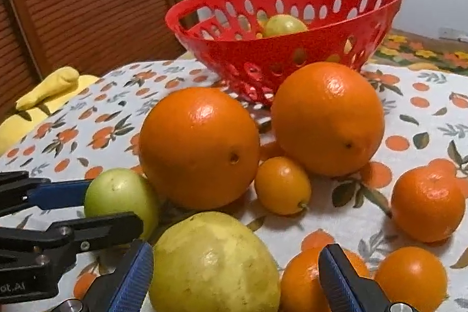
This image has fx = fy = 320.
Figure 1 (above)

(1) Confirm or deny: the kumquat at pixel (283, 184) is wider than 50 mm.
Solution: no
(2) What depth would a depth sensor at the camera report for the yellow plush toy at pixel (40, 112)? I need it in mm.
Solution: 661
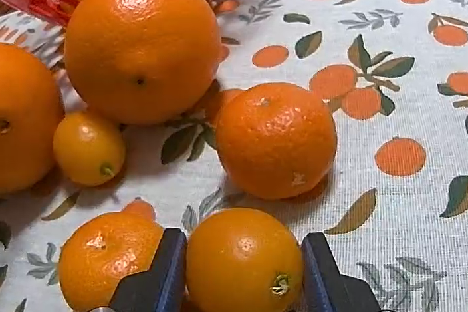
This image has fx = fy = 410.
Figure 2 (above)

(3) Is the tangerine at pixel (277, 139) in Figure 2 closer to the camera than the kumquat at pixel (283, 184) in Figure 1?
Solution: yes
